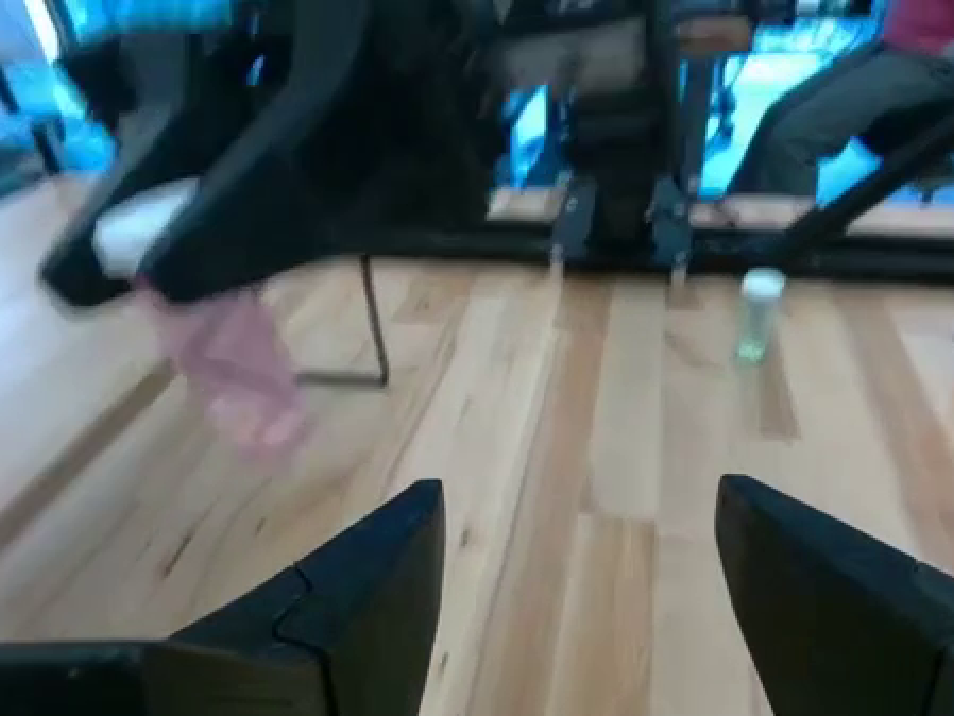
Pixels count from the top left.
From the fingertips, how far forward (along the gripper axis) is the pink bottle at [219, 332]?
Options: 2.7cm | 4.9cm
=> 4.9cm
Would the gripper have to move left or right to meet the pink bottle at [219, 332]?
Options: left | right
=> left
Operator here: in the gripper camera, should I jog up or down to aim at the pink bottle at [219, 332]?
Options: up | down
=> up
